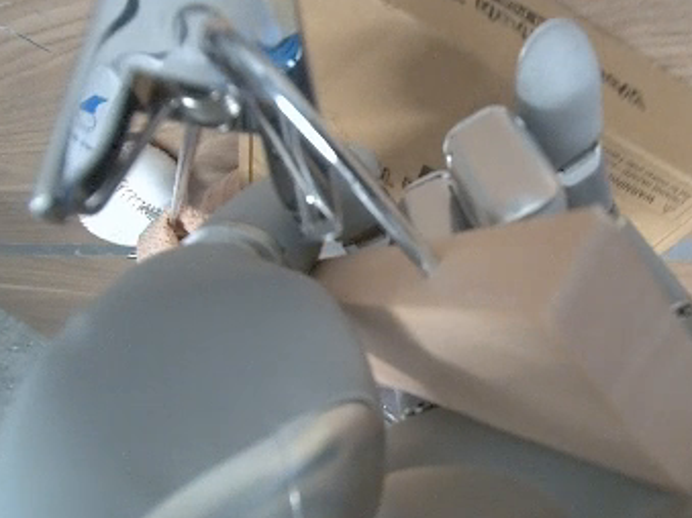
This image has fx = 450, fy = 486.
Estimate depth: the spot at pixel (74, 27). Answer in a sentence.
The depth of the spot at pixel (74, 27) is 0.336 m.
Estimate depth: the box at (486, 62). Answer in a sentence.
The depth of the box at (486, 62) is 0.159 m.
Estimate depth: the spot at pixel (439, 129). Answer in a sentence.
The depth of the spot at pixel (439, 129) is 0.188 m.
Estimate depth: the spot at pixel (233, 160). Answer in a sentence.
The depth of the spot at pixel (233, 160) is 0.371 m.
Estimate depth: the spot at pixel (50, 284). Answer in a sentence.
The depth of the spot at pixel (50, 284) is 0.732 m.
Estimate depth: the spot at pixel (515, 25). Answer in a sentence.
The depth of the spot at pixel (515, 25) is 0.173 m.
